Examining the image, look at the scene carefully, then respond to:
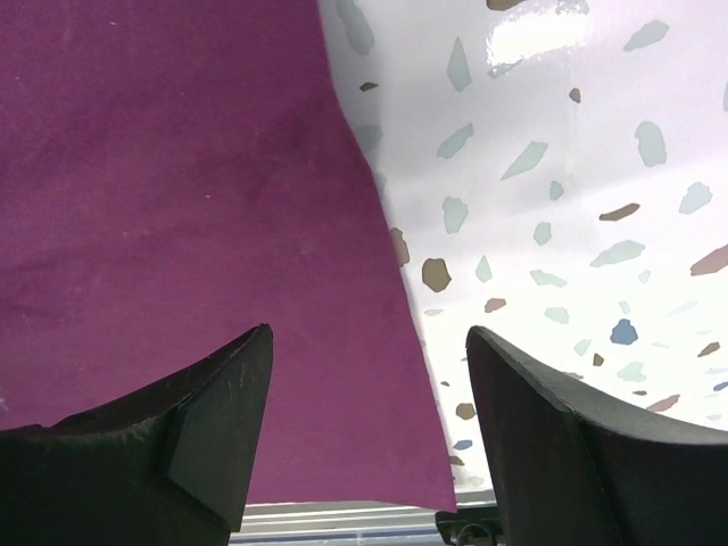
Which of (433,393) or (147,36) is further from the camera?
(433,393)

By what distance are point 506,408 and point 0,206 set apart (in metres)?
0.198

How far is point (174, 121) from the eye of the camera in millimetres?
146

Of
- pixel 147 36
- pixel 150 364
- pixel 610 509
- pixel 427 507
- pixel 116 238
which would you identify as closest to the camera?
pixel 610 509

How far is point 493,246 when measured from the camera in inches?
7.18

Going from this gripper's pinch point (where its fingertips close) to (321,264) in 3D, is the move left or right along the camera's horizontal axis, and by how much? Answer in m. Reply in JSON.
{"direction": "left", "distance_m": 0.021}

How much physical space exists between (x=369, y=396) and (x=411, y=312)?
76 mm

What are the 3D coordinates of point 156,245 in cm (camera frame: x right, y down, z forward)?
(-9.0, -1.4, 18.4)

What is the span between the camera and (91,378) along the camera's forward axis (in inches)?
10.10

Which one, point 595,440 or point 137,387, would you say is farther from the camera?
point 137,387

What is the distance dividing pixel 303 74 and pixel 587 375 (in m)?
0.212

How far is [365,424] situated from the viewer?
0.286 metres

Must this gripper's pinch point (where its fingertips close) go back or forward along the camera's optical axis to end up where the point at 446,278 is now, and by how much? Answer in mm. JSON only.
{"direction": "forward", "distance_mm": 46}

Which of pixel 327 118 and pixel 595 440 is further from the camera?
pixel 327 118

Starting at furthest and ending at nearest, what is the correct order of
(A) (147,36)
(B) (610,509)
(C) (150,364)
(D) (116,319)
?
1. (C) (150,364)
2. (D) (116,319)
3. (A) (147,36)
4. (B) (610,509)

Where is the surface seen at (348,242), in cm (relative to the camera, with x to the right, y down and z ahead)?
(-1.0, -1.5, 18.2)

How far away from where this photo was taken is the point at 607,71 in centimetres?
13.4

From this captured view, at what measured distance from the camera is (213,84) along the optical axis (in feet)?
0.452

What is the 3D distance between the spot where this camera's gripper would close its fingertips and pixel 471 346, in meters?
0.034

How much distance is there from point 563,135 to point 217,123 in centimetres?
11.5

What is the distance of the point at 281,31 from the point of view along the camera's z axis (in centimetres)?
12.7

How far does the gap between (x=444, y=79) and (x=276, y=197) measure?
0.072m

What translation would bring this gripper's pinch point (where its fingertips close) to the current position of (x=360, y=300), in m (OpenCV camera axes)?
(-0.005, -0.008, 0.056)

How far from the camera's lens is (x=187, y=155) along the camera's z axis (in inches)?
6.09

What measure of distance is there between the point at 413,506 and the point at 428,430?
0.478 feet

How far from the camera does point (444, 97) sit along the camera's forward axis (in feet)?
0.460

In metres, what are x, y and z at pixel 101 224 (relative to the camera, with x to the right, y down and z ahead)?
(-0.109, -0.022, 0.178)
